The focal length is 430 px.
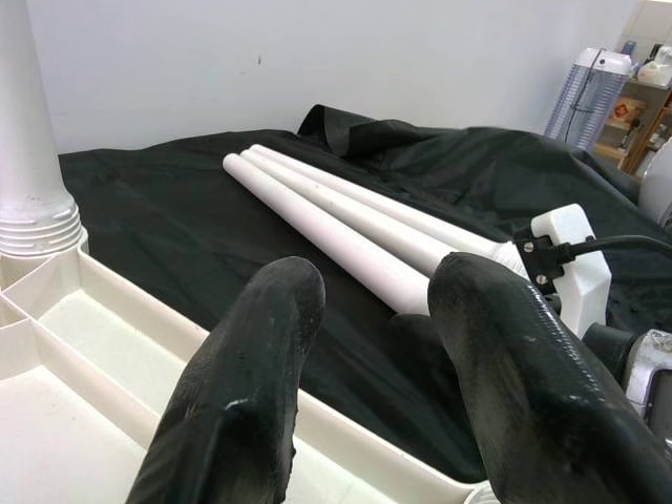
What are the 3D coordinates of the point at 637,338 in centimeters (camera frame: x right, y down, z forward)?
(16.2, 5.0, 23.3)

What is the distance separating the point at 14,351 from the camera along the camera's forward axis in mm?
224

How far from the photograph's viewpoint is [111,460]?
7.68 inches

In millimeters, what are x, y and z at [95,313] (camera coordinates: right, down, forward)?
(-159, 43, 275)

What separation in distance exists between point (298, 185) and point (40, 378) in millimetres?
308

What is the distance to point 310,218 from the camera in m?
0.423

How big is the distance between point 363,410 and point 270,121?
23.42 inches

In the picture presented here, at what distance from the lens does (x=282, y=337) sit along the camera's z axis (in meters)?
0.068

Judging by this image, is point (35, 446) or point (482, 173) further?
point (482, 173)

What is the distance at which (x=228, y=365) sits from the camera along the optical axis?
0.062m

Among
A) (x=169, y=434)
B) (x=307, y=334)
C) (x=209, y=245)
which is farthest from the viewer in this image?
(x=209, y=245)

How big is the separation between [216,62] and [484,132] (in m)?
0.400

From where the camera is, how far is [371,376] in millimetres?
256

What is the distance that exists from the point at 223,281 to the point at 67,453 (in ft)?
0.480

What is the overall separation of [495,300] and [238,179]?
0.478 meters

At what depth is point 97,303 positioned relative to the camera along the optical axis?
0.925ft

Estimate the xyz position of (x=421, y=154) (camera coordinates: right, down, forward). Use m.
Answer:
(0.114, -0.130, 0.606)

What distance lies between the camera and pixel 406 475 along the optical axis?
0.189 metres

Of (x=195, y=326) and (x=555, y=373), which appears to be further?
(x=195, y=326)

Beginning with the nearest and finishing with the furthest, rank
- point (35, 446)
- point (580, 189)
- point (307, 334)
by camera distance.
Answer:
point (307, 334) → point (35, 446) → point (580, 189)

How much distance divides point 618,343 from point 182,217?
35.9cm

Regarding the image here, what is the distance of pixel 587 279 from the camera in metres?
0.258
